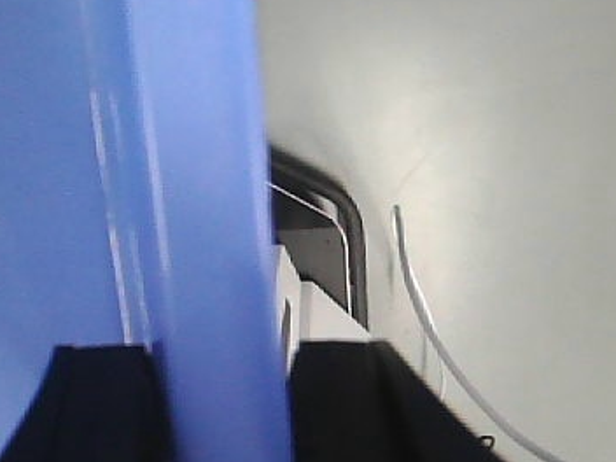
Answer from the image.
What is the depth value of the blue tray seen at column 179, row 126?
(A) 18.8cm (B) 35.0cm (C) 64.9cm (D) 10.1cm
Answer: (D)
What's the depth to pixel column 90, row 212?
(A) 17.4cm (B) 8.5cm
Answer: (A)
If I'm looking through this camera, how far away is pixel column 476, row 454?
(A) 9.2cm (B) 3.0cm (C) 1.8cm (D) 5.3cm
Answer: (A)
